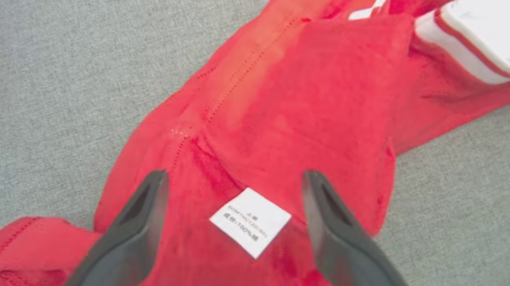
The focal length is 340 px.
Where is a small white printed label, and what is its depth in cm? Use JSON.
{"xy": [251, 221], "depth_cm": 15.0}
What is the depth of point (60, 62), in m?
0.232
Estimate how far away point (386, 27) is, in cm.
14.6
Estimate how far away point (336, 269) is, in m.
0.080
